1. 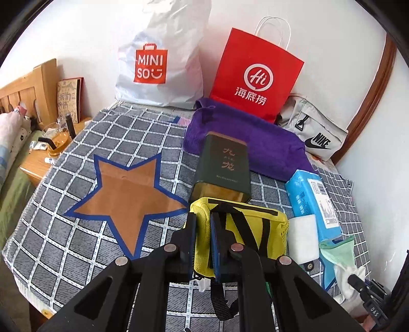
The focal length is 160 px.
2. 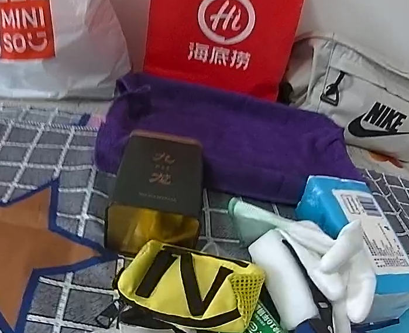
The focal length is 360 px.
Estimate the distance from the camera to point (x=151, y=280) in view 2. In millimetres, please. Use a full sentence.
The z-distance from the camera to point (x=151, y=280) in view 2 is 261mm.

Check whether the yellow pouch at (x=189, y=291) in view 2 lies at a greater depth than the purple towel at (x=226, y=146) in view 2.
no

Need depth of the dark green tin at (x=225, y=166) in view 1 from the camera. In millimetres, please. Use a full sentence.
The distance between the lens and the dark green tin at (x=225, y=166) in view 1 is 221mm.

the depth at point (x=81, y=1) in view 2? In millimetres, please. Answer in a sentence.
The distance from the camera to point (x=81, y=1) in view 2 comes out to 405mm.

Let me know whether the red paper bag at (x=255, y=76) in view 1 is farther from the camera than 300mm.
yes

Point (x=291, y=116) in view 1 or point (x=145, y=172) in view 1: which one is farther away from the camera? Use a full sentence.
When point (x=291, y=116) in view 1 and point (x=145, y=172) in view 1 are compared by camera distance, the farther is point (x=291, y=116) in view 1.

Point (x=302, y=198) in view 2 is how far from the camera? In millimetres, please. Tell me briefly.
The camera is separated from point (x=302, y=198) in view 2 by 408mm.

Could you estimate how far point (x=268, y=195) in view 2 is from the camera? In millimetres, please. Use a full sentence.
In camera coordinates, point (x=268, y=195) in view 2 has a depth of 419mm.

